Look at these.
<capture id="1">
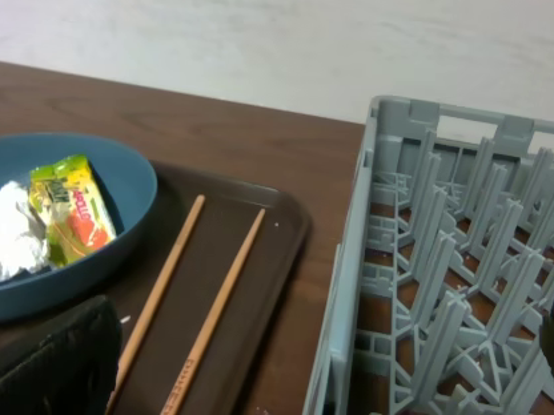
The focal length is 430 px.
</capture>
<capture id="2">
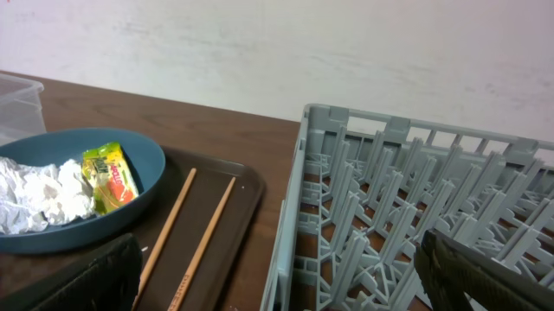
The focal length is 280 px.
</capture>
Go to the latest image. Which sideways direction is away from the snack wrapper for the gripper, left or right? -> right
